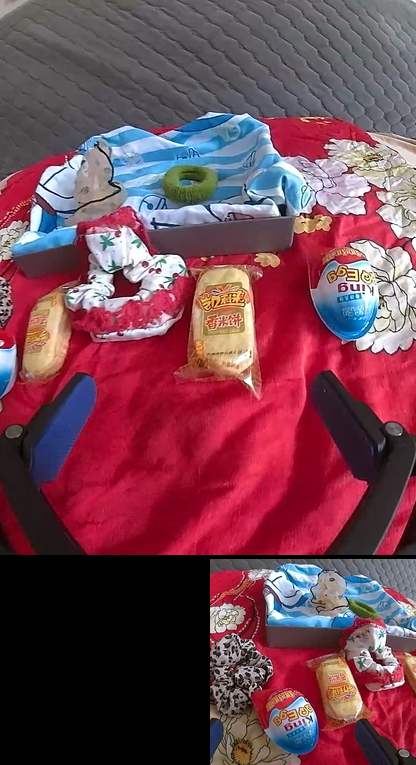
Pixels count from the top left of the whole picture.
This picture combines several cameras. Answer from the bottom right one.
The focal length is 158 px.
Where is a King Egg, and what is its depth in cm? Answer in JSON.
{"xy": [293, 724], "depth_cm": 12.4}
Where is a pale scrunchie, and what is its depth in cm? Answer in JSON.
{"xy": [329, 591], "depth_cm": 22.6}
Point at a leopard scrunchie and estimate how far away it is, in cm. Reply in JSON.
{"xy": [236, 673], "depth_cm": 16.2}
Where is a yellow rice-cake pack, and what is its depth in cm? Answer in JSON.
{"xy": [340, 693], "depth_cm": 16.0}
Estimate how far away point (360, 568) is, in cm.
53.8
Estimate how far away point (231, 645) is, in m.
0.169
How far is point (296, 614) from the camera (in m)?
0.270
